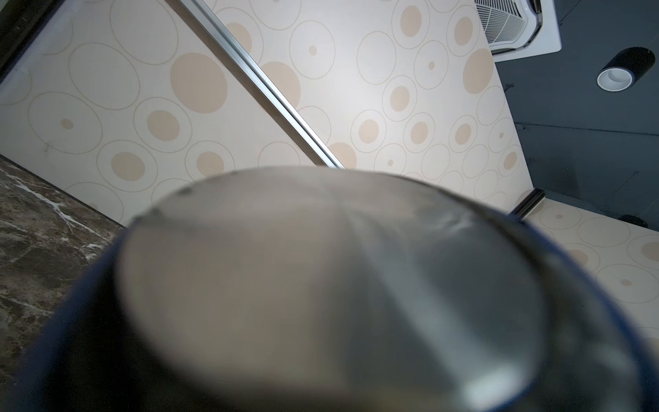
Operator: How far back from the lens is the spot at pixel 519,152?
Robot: 0.784 m.
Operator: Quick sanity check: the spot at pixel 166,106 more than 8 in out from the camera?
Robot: yes
